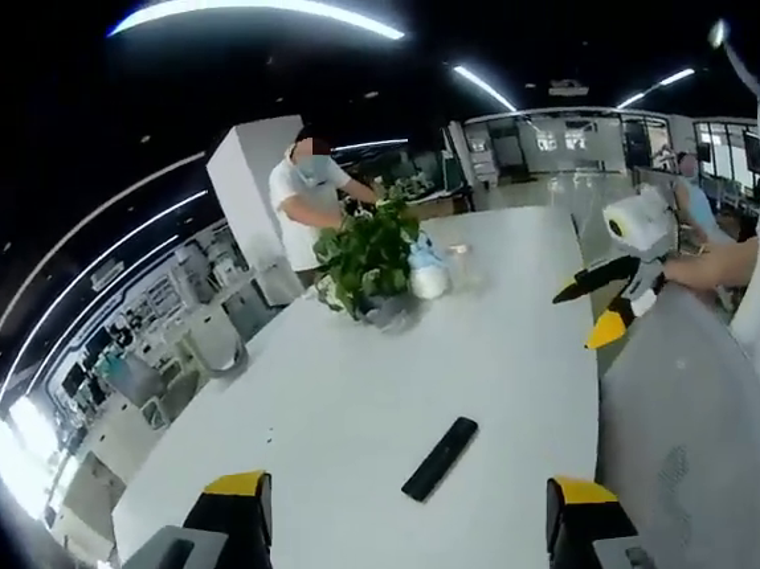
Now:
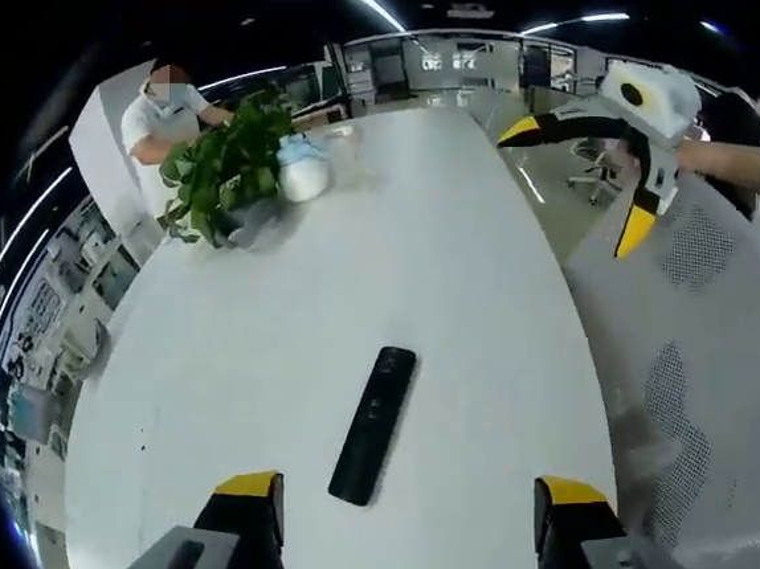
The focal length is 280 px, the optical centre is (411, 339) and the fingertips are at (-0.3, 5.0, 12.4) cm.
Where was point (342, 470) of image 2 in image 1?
[414, 479]
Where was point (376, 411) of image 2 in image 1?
[446, 454]
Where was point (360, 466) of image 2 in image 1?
[427, 479]
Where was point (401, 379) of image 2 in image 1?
[465, 437]
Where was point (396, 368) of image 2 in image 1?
[463, 430]
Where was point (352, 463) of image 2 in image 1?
[422, 477]
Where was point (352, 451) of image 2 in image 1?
[424, 471]
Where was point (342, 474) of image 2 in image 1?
[413, 481]
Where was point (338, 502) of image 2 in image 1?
[405, 498]
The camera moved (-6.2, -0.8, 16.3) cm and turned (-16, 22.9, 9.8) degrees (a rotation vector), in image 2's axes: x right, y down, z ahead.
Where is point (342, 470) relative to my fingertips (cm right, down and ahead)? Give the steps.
In image 1: (414, 479)
Lens distortion: too large to triangulate
Depth by eye ≈ 21.4 cm
Right of the camera ≈ -5.8 cm
Down from the camera ≈ 11.1 cm
Offset = (right, down, depth) − fingertips = (-5.8, 11.1, 21.4) − (-0.3, 5.0, 12.4) = (-5.5, 6.1, 9.0) cm
Is that point where the fingertips would close? no
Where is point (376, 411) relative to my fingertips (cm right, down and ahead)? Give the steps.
In image 1: (446, 454)
Lens distortion: too large to triangulate
Depth by eye ≈ 23.9 cm
Right of the camera ≈ -3.0 cm
Down from the camera ≈ 6.4 cm
Offset = (right, down, depth) − fingertips = (-3.0, 6.4, 23.9) − (-0.3, 5.0, 12.4) = (-2.7, 1.4, 11.5) cm
Is that point where the fingertips would close? no
